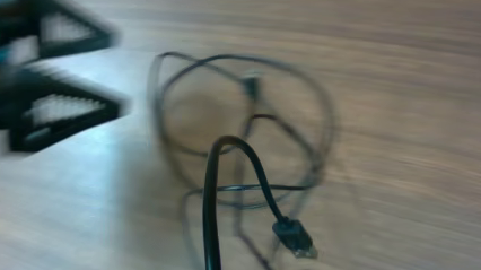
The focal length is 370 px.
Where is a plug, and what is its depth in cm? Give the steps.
Pixel: (291, 234)
Endpoints: (282, 220), (309, 258)
Size in pixels = sqrt((309 - 282)**2 + (258 - 220)**2) = 47 px
True size ~ 4.5 cm
Depth = focal length * true size / size in pixels = 370 * 4.5 / 47 = 35.4 cm
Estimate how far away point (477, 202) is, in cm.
33.8
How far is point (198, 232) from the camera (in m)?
0.395
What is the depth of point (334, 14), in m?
0.397
